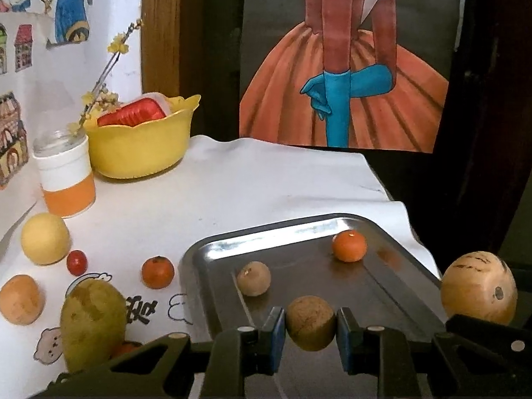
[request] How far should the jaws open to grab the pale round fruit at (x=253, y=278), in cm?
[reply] About 2.9 cm
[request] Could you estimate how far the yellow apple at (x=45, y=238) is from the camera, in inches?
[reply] About 9.2 in
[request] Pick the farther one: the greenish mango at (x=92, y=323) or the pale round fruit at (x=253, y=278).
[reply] The pale round fruit
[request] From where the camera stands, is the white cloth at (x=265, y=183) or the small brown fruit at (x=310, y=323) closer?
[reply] The small brown fruit
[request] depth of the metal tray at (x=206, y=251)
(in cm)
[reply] About 29.2 cm
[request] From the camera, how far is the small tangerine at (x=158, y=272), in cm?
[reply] About 24.8 cm
